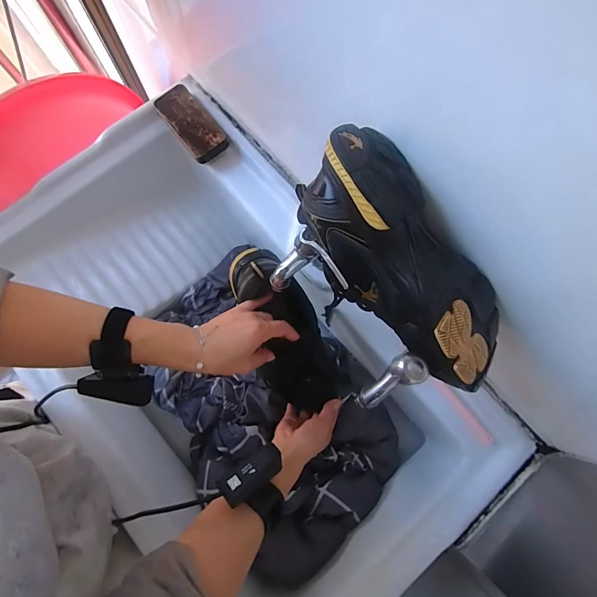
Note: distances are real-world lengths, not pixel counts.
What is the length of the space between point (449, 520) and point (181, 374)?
466 mm

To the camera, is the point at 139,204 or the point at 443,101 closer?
the point at 139,204

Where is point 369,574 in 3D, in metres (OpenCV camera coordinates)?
(0.097, 0.377, 0.478)

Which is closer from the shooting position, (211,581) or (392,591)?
(211,581)

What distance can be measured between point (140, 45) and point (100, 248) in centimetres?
53.3

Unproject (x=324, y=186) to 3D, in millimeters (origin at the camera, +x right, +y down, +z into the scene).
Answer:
(23, -99, 311)

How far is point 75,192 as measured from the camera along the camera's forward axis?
609 mm

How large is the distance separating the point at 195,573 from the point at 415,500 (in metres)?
0.339

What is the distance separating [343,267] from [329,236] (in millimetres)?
30

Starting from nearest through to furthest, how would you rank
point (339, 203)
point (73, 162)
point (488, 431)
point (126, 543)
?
point (339, 203) → point (126, 543) → point (488, 431) → point (73, 162)

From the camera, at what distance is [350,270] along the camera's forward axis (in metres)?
0.320

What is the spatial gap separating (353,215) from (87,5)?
2.818 ft

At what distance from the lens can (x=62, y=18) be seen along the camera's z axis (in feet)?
2.226

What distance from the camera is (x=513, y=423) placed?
1.656 ft

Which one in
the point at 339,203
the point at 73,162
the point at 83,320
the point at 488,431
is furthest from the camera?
the point at 73,162

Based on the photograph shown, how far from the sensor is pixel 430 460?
1.825 feet

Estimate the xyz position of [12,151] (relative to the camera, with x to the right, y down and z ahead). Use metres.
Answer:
(-0.549, -0.283, 0.675)

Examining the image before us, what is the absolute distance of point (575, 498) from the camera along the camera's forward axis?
0.436 metres

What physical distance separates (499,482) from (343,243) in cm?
42.8

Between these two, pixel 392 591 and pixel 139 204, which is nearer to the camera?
pixel 392 591

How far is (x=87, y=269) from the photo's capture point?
64.7cm

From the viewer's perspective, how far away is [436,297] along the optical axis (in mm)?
291

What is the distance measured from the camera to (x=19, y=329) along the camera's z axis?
30.5cm
